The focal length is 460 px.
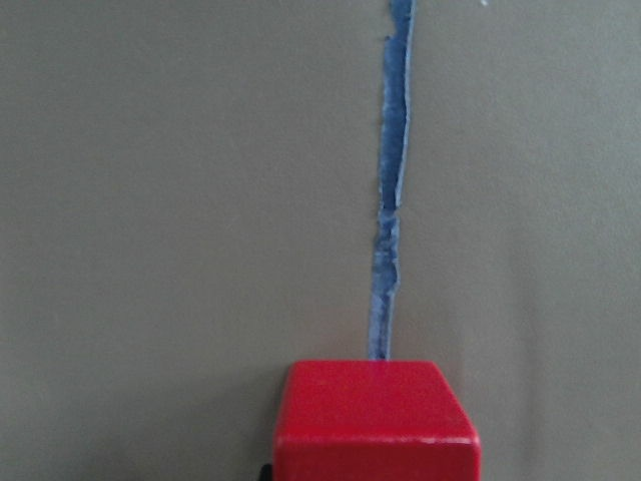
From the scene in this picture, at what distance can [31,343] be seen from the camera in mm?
158

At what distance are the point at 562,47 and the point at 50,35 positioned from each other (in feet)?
0.542

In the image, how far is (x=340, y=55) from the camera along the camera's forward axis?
149mm

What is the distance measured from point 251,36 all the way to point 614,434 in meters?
0.183

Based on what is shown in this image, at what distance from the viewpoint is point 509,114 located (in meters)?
0.151

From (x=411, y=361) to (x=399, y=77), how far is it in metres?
0.091

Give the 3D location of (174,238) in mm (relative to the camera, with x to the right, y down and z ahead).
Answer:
(-49, 0, 155)

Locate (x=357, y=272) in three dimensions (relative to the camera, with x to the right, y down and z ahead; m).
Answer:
(0.012, 0.011, 0.156)

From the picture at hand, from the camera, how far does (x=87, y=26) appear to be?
148 mm

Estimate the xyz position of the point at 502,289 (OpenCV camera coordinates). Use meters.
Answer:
(0.061, 0.017, 0.156)

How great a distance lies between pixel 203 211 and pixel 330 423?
81mm

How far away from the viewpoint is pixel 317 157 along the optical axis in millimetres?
152

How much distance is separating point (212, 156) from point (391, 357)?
90 mm

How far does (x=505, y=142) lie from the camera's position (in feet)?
0.499

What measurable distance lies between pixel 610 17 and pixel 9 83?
196 millimetres

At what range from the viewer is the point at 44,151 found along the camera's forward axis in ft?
0.498

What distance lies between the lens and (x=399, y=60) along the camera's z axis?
14.9 centimetres

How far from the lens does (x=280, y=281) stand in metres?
0.156
